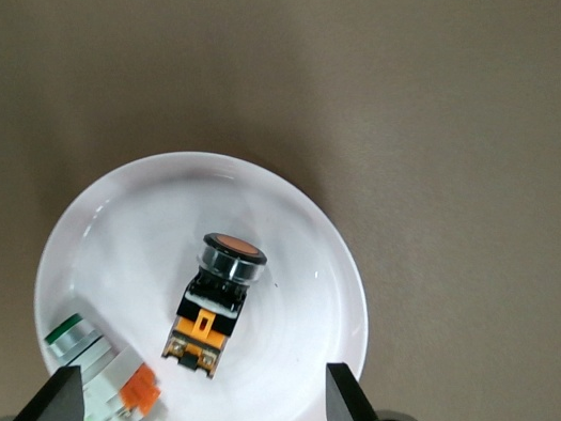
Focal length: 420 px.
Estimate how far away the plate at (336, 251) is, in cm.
23.1
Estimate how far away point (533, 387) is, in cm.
21.9
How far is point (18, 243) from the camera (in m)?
0.26
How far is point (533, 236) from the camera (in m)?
0.21
